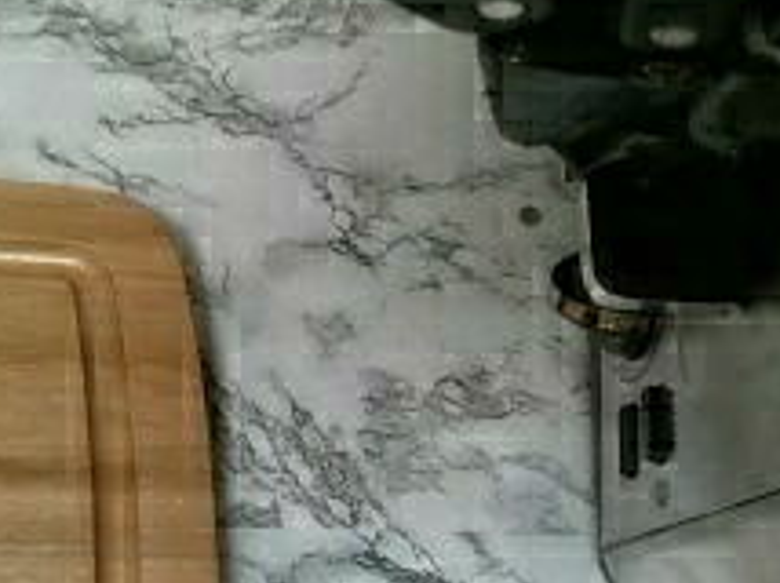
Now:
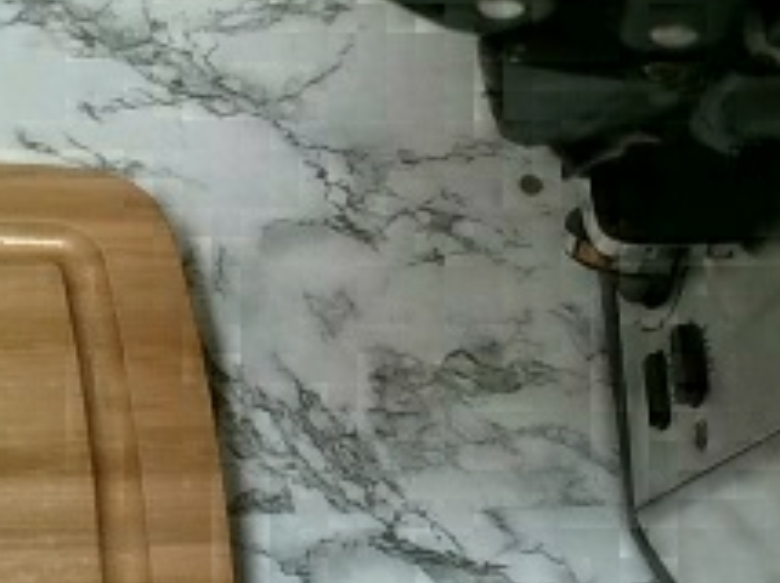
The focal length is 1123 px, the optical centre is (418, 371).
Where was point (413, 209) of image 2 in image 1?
[414, 236]
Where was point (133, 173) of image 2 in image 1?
[147, 188]
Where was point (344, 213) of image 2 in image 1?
[347, 236]
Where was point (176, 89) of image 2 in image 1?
[194, 107]
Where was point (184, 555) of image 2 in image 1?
[173, 569]
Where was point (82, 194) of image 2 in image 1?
[95, 215]
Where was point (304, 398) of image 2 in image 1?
[297, 417]
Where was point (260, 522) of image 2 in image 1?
[249, 535]
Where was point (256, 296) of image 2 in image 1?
[258, 315]
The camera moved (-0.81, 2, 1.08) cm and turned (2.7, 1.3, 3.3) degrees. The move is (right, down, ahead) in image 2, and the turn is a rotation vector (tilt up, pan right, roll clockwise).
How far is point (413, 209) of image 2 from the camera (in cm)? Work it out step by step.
In image 1: (414, 236)
Lens distortion: small
Corrected for the turn = (414, 236) rotated by (-2.7, -1.3, -3.3) degrees = (382, 291)
Shift in y = 291 - 209 = 82 px
Pixels from centre = 291 - 371 = -80 px
Depth = (focal length * move down - pixels from centre * move ahead) / shift = (1123 * 2 - (-80) * 1.08) / 82 = (2246 - (-86.4)) / 82 = 2332.4 / 82 = 28.4 cm
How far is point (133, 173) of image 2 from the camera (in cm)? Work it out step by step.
In image 1: (147, 188)
Lens distortion: small
Corrected for the turn = (147, 188) rotated by (-2.7, -1.3, -3.3) degrees = (113, 258)
Shift in y = 258 - 173 = 85 px
Pixels from centre = 258 - 371 = -113 px
Depth = (focal length * move down - pixels from centre * move ahead) / shift = (1123 * 2 - (-113) * 1.08) / 85 = (2246 - (-122.04)) / 85 = 2368.04 / 85 = 27.9 cm
